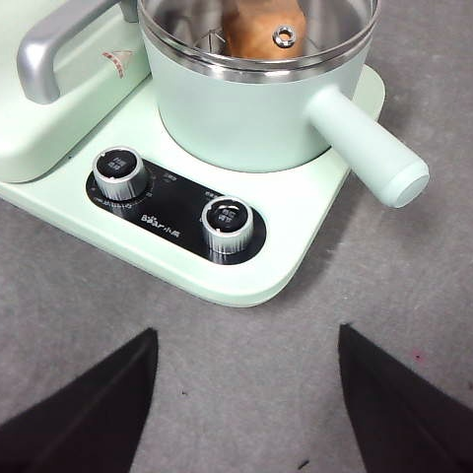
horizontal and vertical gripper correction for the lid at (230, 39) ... left 1.3 centimeters / up 8.7 centimeters
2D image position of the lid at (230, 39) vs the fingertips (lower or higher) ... higher
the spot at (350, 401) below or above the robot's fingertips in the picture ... below
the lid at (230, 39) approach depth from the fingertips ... 24.0 centimeters
